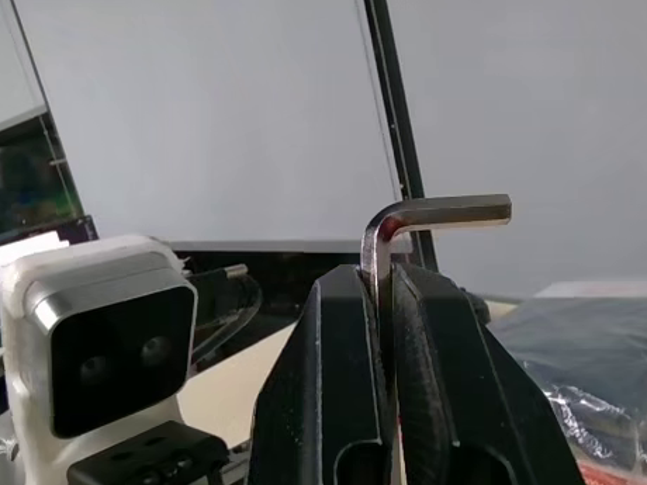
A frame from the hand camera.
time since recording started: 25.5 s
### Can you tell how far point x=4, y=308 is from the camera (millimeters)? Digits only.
133

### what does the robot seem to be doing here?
gripping and handling a small tool

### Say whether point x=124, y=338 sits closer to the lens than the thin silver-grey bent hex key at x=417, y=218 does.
no

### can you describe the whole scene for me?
two black gripper fingers are in the foreground, pinching a shiny bent metal piece. to the left there's a silver device with a black front and two round lenses in a white holder, and clear plastic wrapping sits on the right. behind everything are large pale grey panels with a dark strip between them.

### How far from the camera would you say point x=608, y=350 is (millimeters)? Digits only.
425

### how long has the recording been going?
25.5 s

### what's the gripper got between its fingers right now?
it's holding a bent metal hex key.

